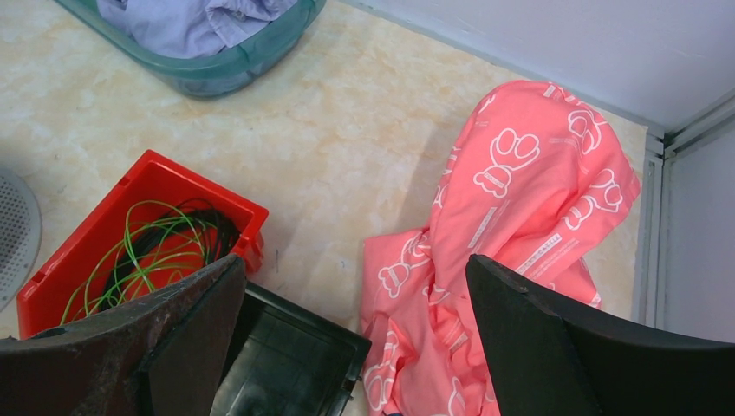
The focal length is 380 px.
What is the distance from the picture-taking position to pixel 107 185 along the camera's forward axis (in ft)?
1.246

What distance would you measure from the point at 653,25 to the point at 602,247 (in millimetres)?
271

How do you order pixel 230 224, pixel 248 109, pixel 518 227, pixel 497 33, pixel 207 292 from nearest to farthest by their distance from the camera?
pixel 207 292 → pixel 518 227 → pixel 230 224 → pixel 248 109 → pixel 497 33

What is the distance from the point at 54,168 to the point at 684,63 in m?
0.737

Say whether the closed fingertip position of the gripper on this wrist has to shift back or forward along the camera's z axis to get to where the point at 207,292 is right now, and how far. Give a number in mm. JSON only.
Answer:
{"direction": "back", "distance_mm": 37}

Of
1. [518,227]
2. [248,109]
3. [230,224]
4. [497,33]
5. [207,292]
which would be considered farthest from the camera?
[497,33]

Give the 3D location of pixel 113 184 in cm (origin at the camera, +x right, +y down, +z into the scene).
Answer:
(-26.2, -2.7, 38.2)

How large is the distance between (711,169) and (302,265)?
21.03 inches

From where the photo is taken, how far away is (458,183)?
322 mm

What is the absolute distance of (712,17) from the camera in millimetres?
414

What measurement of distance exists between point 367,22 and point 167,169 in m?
0.348

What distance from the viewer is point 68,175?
1.241 ft

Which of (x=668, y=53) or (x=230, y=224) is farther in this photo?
(x=668, y=53)

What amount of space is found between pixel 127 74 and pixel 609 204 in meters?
0.512

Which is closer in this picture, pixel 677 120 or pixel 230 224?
pixel 230 224

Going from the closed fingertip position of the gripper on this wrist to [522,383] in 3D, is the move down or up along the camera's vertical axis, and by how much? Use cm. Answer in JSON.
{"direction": "down", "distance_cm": 2.6}

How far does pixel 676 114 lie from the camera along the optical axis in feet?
1.718

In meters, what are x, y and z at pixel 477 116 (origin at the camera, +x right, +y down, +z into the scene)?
(0.101, -0.087, 0.345)

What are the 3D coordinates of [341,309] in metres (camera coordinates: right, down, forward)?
(-0.026, 0.097, 0.365)

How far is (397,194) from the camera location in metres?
0.423

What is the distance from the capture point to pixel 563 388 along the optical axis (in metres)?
0.079

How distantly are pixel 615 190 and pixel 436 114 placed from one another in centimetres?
23.7

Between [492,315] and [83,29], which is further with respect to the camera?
[83,29]

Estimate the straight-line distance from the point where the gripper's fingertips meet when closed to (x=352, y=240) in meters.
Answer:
0.246

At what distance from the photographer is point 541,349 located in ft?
0.293

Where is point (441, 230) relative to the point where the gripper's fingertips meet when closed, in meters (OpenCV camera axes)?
(0.064, -0.004, 0.156)

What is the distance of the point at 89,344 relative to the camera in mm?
64
